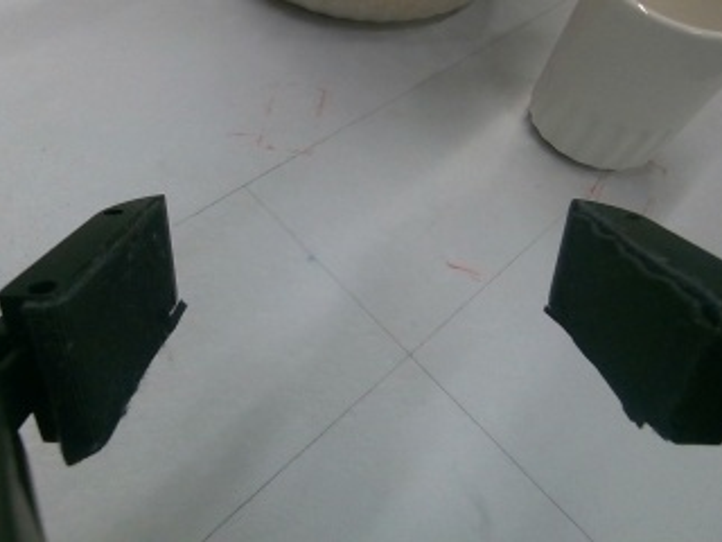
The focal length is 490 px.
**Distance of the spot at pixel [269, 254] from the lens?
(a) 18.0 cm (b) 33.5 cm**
a

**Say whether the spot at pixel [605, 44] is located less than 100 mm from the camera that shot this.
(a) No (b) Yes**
a

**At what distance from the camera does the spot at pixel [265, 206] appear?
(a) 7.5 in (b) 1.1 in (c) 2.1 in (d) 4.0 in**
a

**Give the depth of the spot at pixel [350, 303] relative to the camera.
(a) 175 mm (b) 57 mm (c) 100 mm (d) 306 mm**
a

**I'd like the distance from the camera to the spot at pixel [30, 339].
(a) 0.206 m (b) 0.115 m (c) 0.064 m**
c

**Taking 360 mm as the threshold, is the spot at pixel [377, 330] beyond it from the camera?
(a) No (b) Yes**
a

